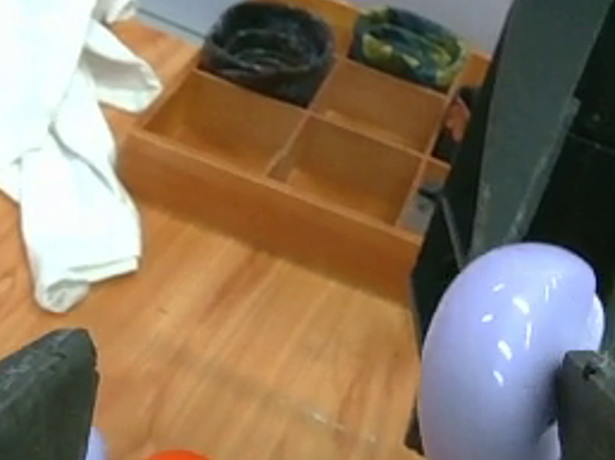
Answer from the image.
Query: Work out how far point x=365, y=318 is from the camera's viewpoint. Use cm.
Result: Its depth is about 55.8 centimeters.
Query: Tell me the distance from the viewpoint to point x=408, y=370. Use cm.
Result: 53.5 centimeters or so.
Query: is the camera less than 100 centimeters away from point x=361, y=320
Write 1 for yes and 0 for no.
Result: 1
